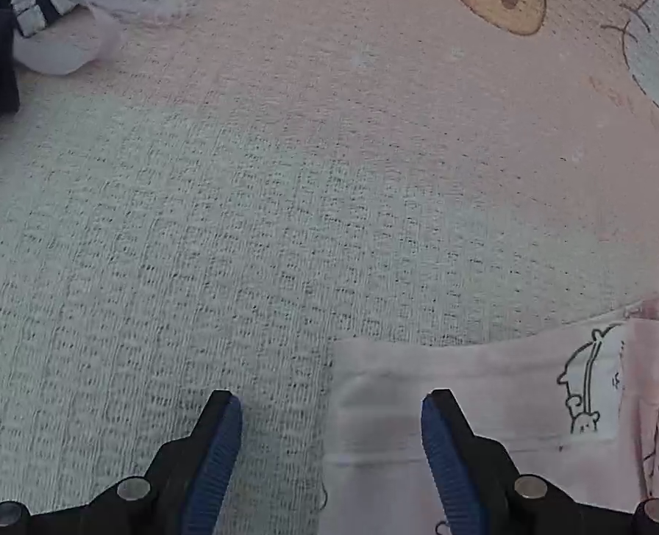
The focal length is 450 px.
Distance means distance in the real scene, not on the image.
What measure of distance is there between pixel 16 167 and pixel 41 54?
52 millimetres

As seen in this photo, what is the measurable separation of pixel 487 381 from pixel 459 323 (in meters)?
0.022

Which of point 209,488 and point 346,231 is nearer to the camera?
point 209,488

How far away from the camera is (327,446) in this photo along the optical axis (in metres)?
0.123

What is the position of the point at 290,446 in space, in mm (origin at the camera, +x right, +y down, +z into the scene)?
(-11, 50, 120)

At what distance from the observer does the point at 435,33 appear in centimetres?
19.9

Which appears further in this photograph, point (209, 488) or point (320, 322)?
point (320, 322)

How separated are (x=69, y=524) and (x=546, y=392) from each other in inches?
5.88

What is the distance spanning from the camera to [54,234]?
0.394 ft

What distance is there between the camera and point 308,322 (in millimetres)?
134

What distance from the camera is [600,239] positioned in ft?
0.618

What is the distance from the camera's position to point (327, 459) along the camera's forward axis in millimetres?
122

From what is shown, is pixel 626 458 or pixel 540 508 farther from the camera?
pixel 626 458

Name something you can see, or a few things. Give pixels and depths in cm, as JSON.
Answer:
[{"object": "bare bedspread", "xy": [339, 91], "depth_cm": 17.0}, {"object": "pink pajama garment", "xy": [486, 385], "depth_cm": 14.2}]

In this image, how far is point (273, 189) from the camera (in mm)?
146

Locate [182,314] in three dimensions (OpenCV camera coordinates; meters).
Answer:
(-0.042, 0.013, 0.124)

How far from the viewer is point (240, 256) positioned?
0.135 meters

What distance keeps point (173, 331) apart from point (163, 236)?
2.9 centimetres
